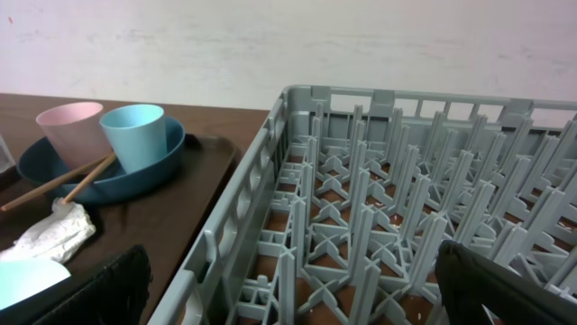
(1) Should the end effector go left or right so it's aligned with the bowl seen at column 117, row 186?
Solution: left
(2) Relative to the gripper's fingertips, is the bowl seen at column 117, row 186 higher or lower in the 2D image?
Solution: higher
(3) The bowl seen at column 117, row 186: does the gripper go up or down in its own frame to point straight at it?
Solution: down
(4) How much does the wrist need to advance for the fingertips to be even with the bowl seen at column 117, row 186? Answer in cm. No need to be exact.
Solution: approx. 22 cm
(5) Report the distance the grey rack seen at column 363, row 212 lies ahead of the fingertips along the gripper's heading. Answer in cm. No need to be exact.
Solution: approx. 12 cm
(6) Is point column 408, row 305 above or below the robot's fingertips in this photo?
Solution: below
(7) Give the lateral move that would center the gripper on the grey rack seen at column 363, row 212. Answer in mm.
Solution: 59 mm right
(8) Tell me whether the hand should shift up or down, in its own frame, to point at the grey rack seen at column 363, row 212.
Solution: down
